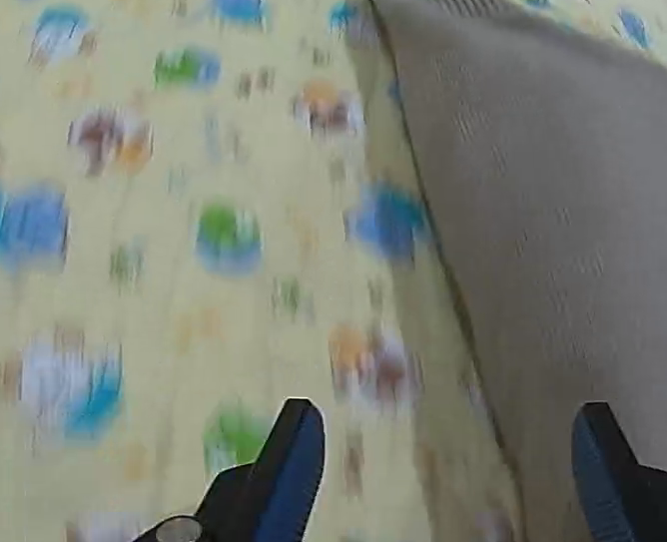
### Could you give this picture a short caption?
Gripper above plain and patterned fabric

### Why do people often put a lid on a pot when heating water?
A lid traps heat and steam, so the water boils faster.

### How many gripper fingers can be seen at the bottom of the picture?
Two

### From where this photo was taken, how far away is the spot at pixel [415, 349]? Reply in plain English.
The depth of the spot at pixel [415, 349] is 21.4 cm.

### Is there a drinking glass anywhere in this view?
No

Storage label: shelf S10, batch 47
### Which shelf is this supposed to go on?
S10

